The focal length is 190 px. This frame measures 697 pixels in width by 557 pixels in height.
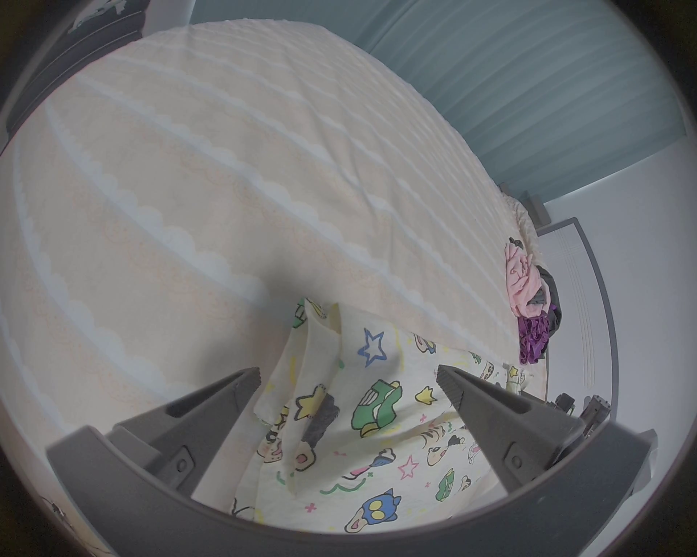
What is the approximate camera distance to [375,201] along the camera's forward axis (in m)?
0.201

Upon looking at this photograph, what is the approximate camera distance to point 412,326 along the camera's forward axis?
18.0cm

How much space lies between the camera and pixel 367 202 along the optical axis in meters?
0.193

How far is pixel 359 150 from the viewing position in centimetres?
21.6

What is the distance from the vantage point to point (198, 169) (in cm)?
10.9

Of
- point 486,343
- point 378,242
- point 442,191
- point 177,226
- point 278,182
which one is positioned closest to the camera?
point 177,226

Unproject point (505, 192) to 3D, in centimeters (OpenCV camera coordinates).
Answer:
(132.7, -72.1, 120.0)

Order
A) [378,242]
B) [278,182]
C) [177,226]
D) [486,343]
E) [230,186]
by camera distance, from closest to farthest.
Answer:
[177,226] < [230,186] < [278,182] < [378,242] < [486,343]

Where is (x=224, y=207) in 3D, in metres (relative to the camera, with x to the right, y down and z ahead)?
(-0.088, -0.050, 0.115)

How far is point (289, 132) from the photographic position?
0.540 feet

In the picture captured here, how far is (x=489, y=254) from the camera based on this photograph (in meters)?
0.387

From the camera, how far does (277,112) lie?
0.164 metres

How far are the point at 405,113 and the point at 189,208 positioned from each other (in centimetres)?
54.6

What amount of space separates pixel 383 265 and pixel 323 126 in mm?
191

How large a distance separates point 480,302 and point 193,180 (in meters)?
0.408

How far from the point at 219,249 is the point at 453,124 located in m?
1.503

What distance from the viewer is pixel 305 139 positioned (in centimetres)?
17.3

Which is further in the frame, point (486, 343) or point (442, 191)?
point (442, 191)

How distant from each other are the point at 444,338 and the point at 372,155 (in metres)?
0.254

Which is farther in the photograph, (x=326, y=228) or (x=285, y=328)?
(x=326, y=228)

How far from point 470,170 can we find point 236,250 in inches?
30.98

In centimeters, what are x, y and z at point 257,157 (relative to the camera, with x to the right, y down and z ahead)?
(-7.9, -10.6, 13.8)

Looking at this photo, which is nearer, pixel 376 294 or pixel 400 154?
pixel 376 294
